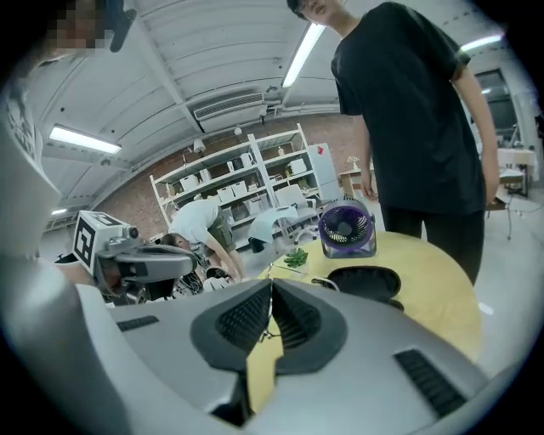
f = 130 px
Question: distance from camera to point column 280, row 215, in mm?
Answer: Around 1443 mm.

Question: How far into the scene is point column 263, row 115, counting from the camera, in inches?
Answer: Around 82.0 in.

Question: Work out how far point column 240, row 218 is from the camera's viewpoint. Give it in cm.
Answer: Around 233.3 cm.

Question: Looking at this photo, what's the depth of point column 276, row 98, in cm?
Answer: Around 225.1 cm.

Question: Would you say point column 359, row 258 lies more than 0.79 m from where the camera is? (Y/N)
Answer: N.

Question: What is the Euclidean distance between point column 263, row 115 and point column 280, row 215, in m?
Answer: Around 2.032 m.

